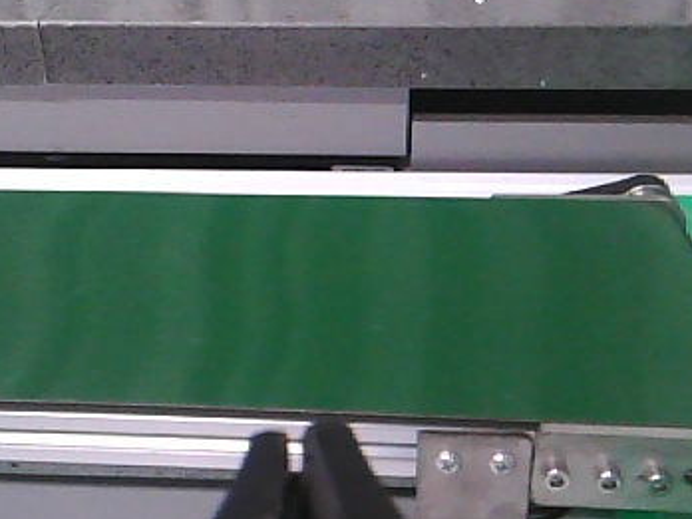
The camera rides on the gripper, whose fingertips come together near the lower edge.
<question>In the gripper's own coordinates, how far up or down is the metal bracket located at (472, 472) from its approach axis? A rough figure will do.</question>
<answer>Move the gripper 0.09 m down.</answer>
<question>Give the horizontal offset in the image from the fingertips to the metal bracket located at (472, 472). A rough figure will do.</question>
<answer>Maybe 0.05 m to the right.</answer>
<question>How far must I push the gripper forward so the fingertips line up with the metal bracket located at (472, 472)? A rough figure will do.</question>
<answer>I'd say 0.14 m.</answer>
